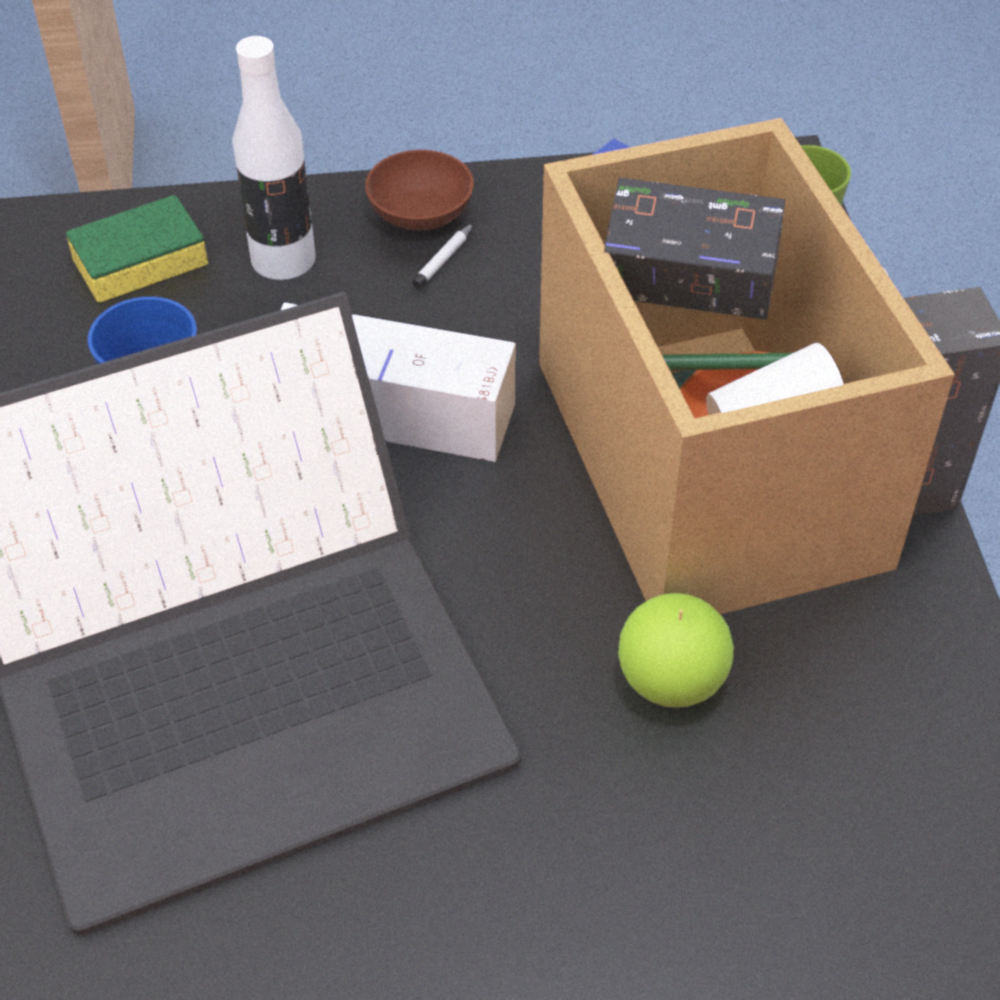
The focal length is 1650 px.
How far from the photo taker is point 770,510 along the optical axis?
1.190 metres

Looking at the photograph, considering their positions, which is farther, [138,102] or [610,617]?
[138,102]

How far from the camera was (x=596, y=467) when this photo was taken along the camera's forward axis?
133.8cm

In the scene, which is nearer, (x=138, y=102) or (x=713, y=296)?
(x=713, y=296)

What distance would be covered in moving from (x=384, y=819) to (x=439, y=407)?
13.87 inches

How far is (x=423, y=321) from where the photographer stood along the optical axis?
148.5 centimetres

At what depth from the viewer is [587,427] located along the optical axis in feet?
4.385

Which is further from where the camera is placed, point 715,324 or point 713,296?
point 715,324

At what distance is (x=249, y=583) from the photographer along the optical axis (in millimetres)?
1271

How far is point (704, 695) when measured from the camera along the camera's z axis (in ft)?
3.887

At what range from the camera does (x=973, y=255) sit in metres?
2.649

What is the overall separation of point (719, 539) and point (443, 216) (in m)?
0.490

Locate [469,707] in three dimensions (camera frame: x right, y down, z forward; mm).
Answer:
(-22, 152, 1206)

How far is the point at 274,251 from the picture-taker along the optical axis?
1.495 metres

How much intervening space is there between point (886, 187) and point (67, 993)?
210.0 cm

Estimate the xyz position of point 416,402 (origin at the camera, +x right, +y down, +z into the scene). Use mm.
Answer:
(-68, -80, 1343)

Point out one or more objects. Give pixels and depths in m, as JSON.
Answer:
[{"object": "bowl", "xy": [419, 189], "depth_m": 1.597}, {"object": "box", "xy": [695, 246], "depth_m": 1.208}]

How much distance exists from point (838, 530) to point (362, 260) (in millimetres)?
546
